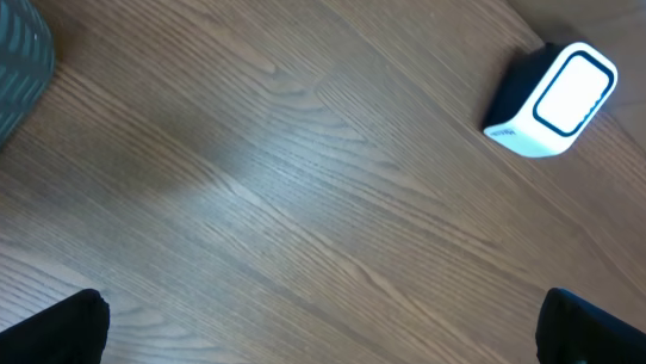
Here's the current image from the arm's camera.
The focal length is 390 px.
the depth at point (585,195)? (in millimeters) 570 mm
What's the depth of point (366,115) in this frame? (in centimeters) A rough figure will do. 45 cm
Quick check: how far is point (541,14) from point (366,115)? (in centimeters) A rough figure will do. 26 cm
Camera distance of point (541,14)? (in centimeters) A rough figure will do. 48 cm
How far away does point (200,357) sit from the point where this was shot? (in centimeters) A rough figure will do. 42 cm
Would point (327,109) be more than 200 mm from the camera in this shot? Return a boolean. true
